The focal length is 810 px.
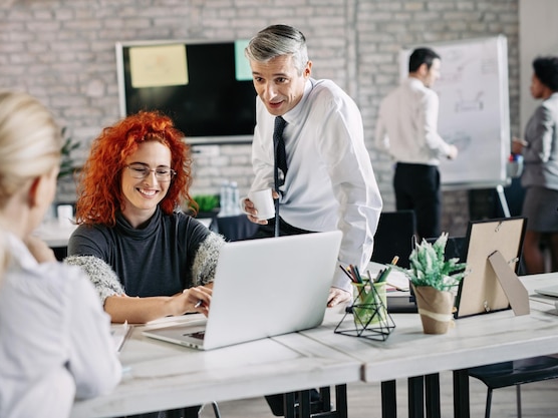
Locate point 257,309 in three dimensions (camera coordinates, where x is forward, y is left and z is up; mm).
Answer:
(1758, 47, -218)

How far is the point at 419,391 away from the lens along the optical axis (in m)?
1.89

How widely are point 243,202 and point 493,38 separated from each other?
12.9 ft

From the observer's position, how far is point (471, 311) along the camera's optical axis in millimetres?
2000

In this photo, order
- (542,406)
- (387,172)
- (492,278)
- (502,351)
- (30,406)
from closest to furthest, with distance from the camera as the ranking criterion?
(30,406), (502,351), (492,278), (542,406), (387,172)

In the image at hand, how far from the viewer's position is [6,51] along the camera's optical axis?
20.7 ft

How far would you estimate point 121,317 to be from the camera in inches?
79.7

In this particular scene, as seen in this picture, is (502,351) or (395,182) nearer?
(502,351)

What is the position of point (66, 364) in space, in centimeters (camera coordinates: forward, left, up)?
(137, 36, -26)

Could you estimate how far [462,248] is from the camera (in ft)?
10.0

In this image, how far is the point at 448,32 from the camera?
6670 mm

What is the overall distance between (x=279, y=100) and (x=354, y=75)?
420 centimetres

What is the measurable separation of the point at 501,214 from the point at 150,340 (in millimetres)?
4905

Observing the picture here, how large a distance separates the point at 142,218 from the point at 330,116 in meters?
0.65

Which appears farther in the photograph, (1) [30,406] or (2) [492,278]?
(2) [492,278]

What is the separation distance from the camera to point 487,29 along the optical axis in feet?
22.0

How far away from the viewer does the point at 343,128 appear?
2444mm

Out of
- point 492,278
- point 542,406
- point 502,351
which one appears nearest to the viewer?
point 502,351

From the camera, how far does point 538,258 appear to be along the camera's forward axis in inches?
215

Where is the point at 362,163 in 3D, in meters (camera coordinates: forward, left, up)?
(2.43, -0.25, 0.14)

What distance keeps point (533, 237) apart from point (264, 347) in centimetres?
404

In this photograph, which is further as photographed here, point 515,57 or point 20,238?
point 515,57

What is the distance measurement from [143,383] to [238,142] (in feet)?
16.7
